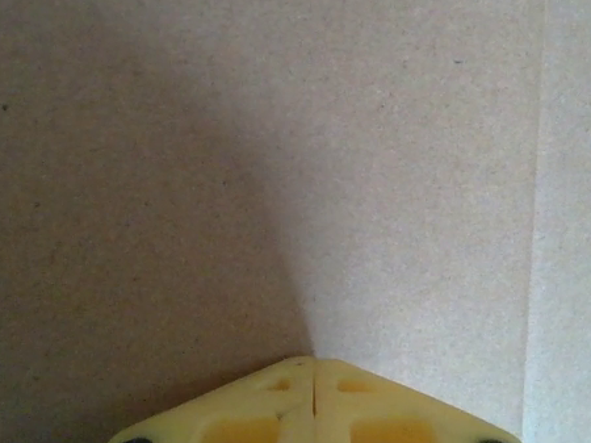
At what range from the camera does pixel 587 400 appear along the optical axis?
0.163 meters

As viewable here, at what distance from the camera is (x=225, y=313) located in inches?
3.39

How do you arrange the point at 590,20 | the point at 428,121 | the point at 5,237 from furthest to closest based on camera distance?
the point at 590,20
the point at 428,121
the point at 5,237

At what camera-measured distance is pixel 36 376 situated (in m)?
0.073

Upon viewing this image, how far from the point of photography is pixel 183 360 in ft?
0.276

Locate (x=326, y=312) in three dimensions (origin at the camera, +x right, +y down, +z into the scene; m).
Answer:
(0.006, 0.017, 0.098)

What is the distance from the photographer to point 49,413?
0.246ft

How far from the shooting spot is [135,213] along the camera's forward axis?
74 millimetres

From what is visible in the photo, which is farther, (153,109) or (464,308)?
(464,308)

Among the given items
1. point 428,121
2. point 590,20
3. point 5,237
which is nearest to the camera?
point 5,237

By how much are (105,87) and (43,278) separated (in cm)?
2.7

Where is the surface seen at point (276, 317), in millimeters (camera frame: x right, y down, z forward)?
(-3, 17, 92)

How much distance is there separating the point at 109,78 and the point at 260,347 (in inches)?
1.99

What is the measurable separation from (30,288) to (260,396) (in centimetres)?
3.5

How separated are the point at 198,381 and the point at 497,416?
8.9 cm

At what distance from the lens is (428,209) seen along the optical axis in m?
0.106

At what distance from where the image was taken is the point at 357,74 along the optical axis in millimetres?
89

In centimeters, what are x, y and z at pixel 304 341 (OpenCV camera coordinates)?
(0.2, 2.2, 9.7)

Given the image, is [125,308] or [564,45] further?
[564,45]

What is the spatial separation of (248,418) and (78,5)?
59 mm

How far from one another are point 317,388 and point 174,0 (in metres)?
0.060

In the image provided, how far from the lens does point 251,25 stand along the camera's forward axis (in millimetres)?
77
